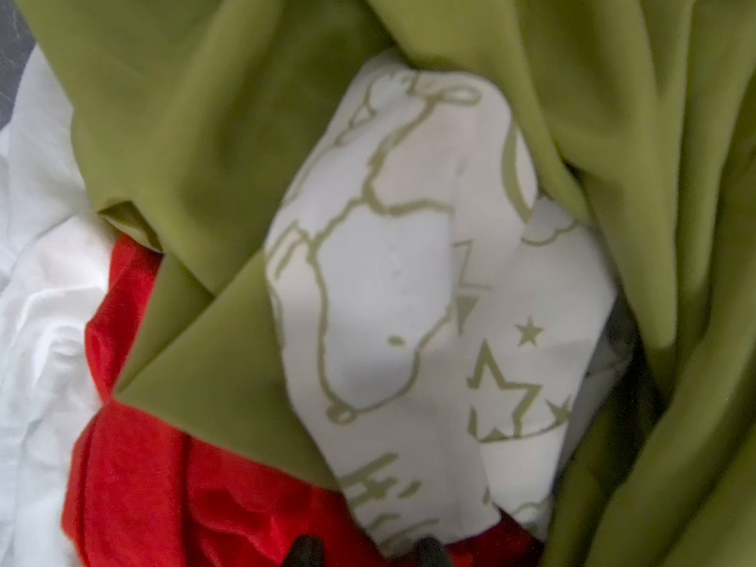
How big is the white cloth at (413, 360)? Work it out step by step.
True span ≈ 7.8 cm
Endpoints: (363, 527), (496, 88)
Apparent span = sqrt((496 - 363)^2 + (527 - 88)^2) = 459 px
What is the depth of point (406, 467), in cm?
7.5
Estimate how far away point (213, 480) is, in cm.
11.2
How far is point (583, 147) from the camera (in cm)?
8.2
